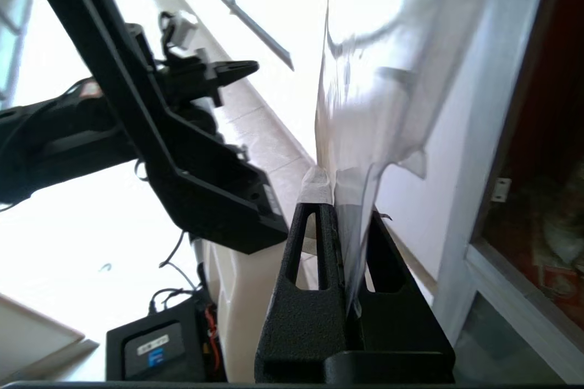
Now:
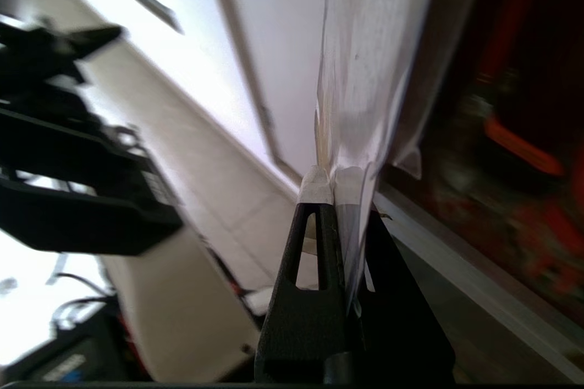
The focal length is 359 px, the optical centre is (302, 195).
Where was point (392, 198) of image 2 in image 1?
[485, 253]
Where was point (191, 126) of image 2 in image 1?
[287, 156]
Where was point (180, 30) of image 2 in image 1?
[292, 67]
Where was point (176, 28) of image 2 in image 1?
[290, 65]
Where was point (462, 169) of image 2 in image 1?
[570, 237]
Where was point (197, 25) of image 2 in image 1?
[314, 67]
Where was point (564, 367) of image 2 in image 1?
out of view
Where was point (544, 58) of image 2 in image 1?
out of view
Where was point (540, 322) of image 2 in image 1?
out of view
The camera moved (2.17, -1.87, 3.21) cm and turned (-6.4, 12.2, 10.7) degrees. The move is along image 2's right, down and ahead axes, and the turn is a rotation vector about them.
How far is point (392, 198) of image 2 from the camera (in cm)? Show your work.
Same point in image 1: (485, 253)
Lens distortion: small
Corrected for the turn = (485, 253) rotated by (6.4, -12.2, -10.7) degrees = (400, 184)
Parallax in y = 184 - 198 = -14 px
Pixels from centre = 184 - 195 = -11 px
Depth = (focal length * move down - pixels from centre * move ahead) / parallax = (359 * (-1.87) - (-11) * 3.21) / (-14) = (-671.33 - (-35.31)) / (-14) = -636.02 / (-14) = 45.4 cm
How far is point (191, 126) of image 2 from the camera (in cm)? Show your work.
Same point in image 1: (287, 156)
Lens distortion: small
Corrected for the turn = (287, 156) rotated by (6.4, -12.2, -10.7) degrees = (197, 124)
Parallax in x = 197 - 191 = 6 px, too small to triangulate
Estimated depth ~ 199.0 cm
